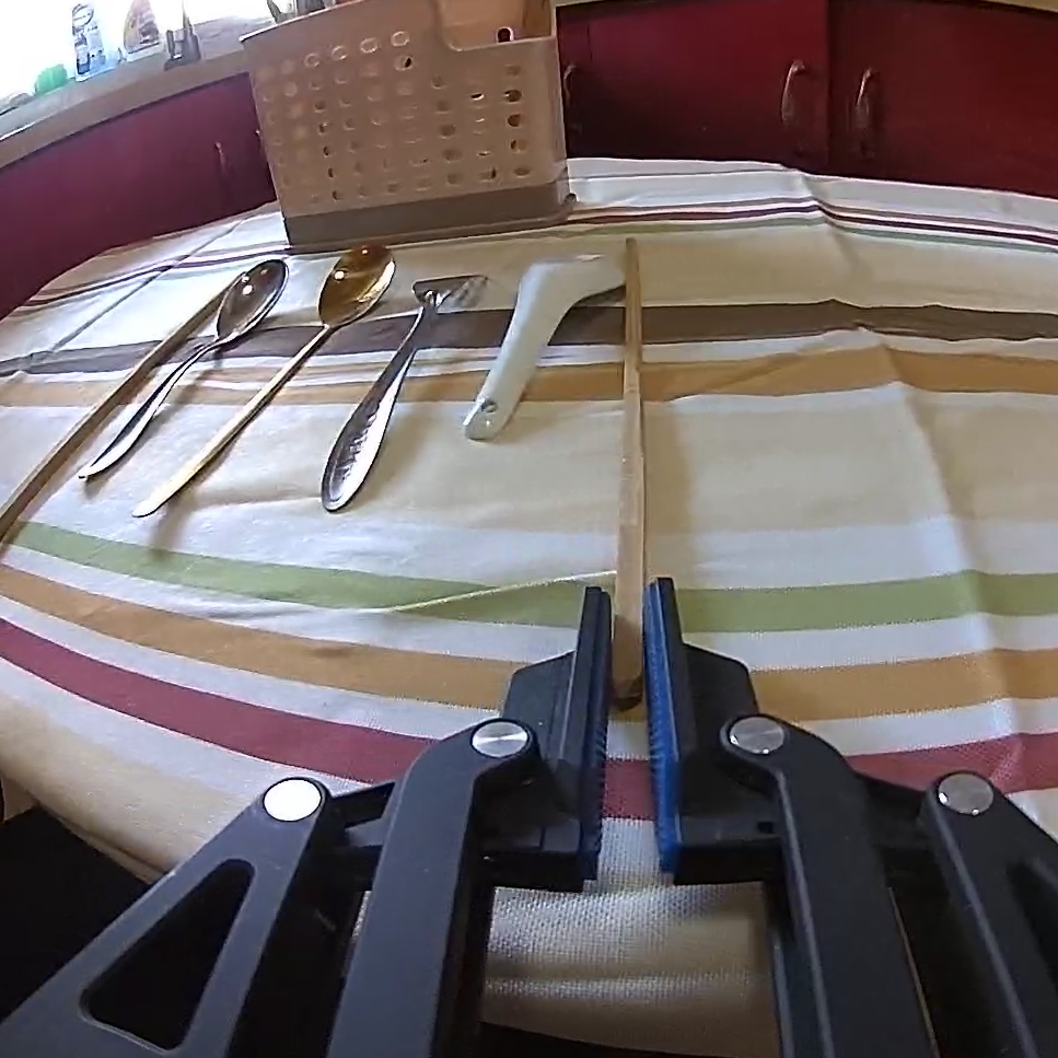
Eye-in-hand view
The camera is 106 millimeters above the table.
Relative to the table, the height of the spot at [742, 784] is 26 millimeters.
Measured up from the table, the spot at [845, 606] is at 0 millimeters.
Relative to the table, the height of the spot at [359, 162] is 50 millimeters.
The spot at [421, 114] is 72 millimeters above the table.
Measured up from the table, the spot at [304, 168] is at 52 millimeters.
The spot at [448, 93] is 81 millimeters above the table.
